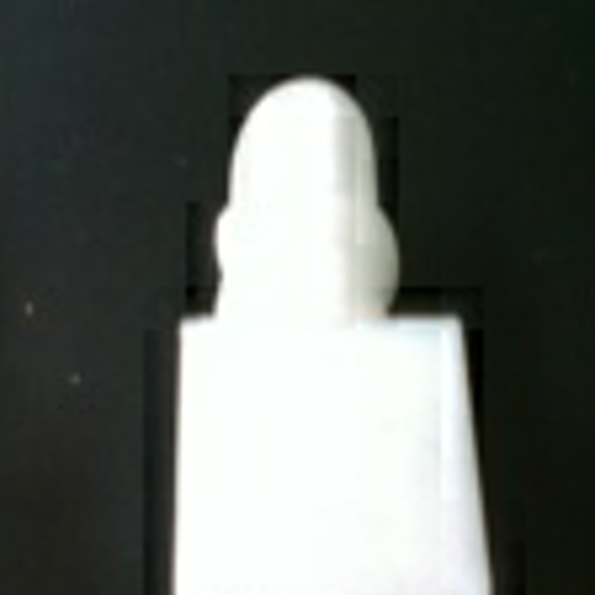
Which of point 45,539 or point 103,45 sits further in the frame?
point 103,45

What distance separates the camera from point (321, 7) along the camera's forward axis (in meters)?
0.15

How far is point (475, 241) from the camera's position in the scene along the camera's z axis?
13.3cm

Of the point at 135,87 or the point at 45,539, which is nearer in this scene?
the point at 45,539

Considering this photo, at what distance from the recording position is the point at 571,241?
13.4 cm

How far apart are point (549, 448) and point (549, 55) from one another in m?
0.05

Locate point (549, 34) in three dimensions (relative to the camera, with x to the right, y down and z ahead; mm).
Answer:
(45, -26, 150)

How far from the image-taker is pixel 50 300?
4.88 inches

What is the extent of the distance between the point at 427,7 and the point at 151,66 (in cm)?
4.9

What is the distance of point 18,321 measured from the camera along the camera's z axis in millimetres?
122

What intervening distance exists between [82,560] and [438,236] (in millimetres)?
61

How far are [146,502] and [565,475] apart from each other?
0.194ft

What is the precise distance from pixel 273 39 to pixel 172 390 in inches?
1.71

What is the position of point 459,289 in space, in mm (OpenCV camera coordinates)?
(25, -1, 130)

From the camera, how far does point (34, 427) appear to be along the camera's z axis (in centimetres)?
11.6

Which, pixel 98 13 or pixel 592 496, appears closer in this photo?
pixel 592 496

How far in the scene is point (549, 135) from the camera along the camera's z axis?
0.14m

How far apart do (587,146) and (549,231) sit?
0.52 inches

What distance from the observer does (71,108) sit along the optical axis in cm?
13.7

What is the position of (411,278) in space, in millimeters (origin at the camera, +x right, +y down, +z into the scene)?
(18, -2, 130)

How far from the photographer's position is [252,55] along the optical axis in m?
0.14
